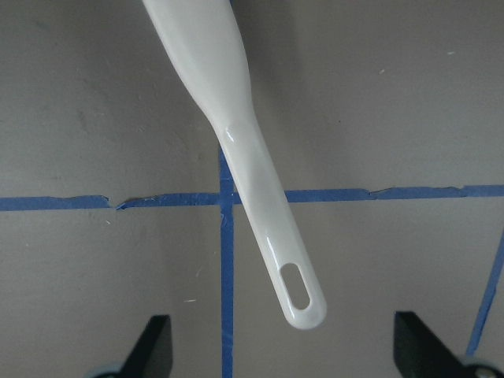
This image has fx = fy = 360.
The side of the gripper that the brush handle is on is the left.
The brush handle is at a depth of 17.6cm.
